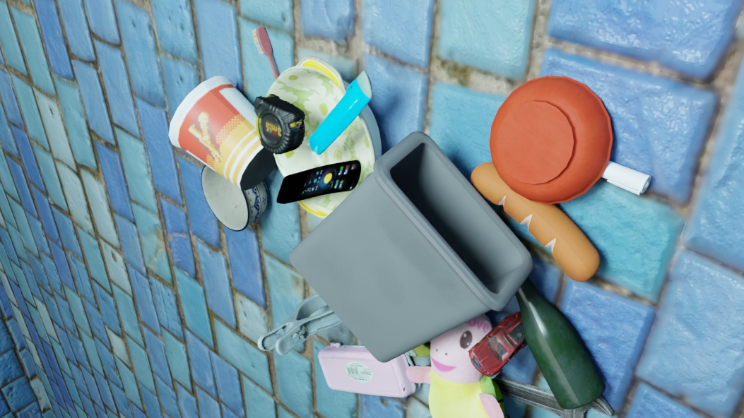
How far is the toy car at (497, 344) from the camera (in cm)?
74.9
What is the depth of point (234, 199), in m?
0.989
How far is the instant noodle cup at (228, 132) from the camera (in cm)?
92.3
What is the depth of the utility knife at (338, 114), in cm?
73.7
